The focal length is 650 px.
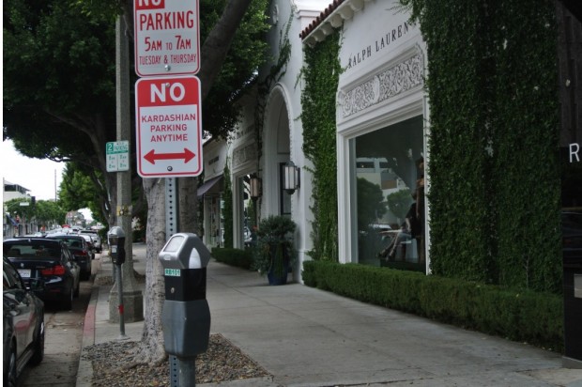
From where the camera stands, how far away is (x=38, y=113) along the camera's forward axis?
18203mm

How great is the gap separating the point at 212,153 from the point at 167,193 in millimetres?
26662

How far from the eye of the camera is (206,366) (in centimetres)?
699

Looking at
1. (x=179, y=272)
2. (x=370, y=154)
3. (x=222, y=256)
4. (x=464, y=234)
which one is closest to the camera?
(x=179, y=272)

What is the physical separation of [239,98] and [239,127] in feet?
10.8

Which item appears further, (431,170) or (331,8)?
(331,8)

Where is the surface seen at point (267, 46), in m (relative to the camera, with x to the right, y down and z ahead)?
(-0.67, -4.14, 18.41)

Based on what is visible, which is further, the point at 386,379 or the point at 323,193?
the point at 323,193

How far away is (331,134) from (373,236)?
2546mm

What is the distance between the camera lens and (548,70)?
7.59 m

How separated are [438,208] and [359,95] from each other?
13.2 feet

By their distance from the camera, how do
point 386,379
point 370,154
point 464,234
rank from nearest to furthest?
point 386,379, point 464,234, point 370,154

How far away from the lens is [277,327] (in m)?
9.68

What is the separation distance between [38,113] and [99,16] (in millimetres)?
9910

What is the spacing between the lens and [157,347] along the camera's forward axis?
6.99 meters

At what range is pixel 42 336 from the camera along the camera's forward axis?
8.21 m

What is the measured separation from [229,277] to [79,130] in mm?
6462

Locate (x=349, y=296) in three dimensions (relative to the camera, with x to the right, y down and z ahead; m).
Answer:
(1.18, 2.06, 13.12)

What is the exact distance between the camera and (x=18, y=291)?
7.19 m

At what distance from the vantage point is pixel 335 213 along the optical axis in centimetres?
1435

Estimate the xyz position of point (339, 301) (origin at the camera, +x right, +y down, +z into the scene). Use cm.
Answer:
(93, 208, 1255)

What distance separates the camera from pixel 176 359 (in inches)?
162
